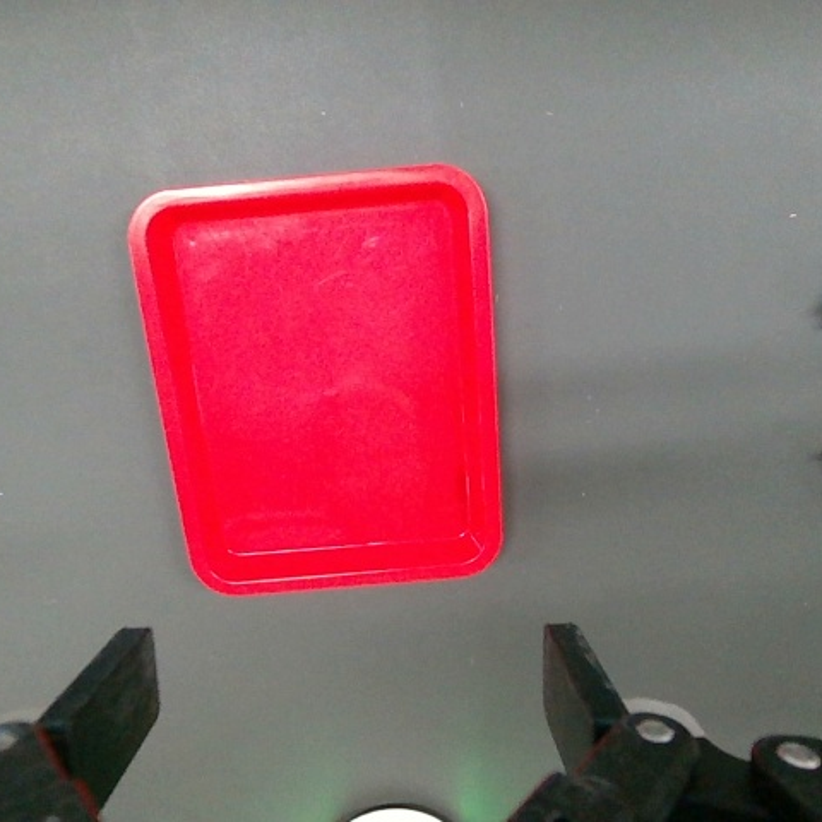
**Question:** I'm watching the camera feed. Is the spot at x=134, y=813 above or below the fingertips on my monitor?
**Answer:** below

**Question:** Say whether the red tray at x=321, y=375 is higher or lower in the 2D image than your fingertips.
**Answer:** higher

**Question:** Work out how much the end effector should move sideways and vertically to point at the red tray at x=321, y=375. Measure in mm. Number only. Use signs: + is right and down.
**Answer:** [-50, -63]

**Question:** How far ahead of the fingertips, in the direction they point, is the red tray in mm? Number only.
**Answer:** 389

